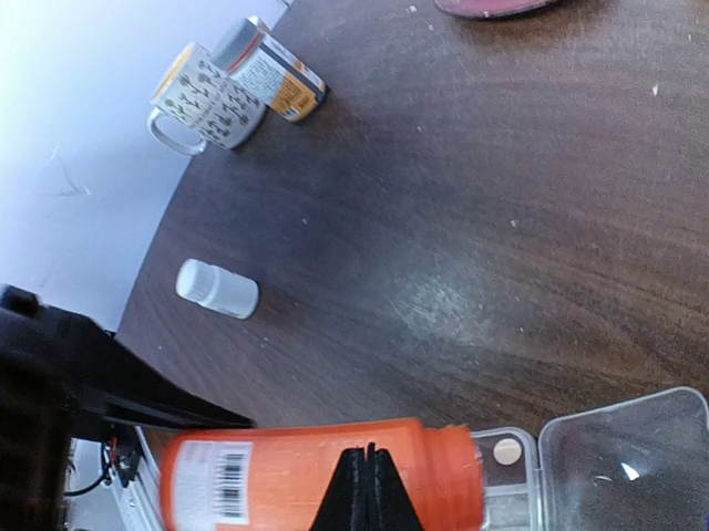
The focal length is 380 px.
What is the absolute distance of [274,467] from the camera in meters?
0.10

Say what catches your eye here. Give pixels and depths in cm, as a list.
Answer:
- bottle (278, 477): 9.3 cm
- can (271, 66): 29.3 cm
- patterned mug (205, 105): 36.3 cm

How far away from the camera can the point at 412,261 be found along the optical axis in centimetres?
20.7

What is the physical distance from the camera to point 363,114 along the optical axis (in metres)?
0.29

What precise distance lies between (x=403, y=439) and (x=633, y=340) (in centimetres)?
10.2

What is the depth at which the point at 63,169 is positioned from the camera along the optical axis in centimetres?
45.1

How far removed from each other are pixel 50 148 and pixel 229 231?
0.39 m

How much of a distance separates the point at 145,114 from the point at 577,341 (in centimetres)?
65.0

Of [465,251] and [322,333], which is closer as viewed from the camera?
[465,251]

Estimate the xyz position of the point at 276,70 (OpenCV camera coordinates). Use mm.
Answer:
(-74, -170, 296)

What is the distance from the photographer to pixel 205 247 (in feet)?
1.26

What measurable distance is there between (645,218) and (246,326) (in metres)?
0.27

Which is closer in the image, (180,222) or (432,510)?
(432,510)

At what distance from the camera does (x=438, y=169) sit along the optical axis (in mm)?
219

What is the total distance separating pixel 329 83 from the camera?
1.132 feet

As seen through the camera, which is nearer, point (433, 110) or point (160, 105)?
point (433, 110)

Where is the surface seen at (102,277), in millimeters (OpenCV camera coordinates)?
(-433, 24, 531)

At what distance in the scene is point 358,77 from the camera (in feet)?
1.04
